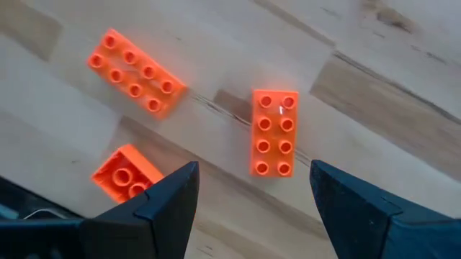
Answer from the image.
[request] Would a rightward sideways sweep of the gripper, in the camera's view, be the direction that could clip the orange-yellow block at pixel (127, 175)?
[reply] No
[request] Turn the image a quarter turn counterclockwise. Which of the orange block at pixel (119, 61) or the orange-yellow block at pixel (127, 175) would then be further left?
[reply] The orange block
